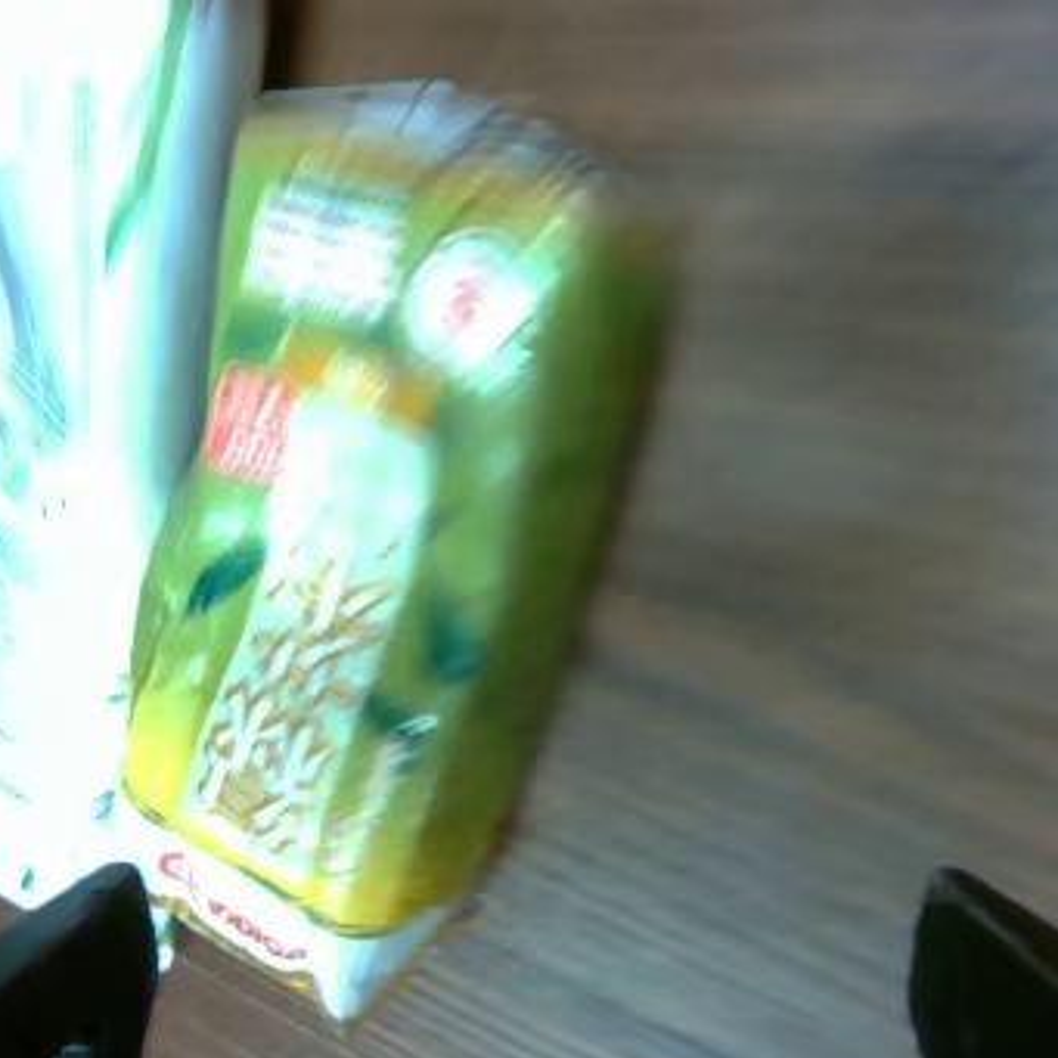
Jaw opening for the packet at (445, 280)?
Approx. 6.6 cm
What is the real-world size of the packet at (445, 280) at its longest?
Approx. 14.6 cm
